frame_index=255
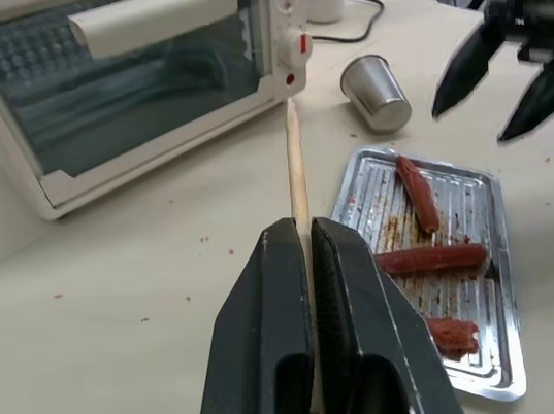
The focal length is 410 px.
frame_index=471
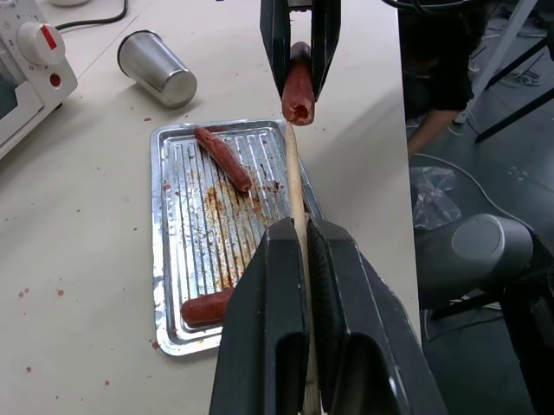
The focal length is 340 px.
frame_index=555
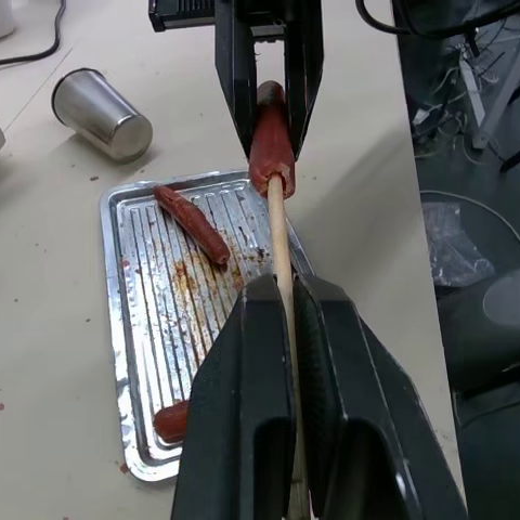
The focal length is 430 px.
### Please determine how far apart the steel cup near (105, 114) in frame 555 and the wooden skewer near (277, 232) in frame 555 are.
30.5 cm.

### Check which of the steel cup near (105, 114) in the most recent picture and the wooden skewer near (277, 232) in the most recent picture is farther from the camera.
The steel cup.

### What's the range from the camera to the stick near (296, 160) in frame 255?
13.7 cm.

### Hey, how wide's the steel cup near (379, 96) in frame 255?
5.3 cm.

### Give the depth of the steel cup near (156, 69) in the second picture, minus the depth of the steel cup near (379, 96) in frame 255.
-6.8 cm.

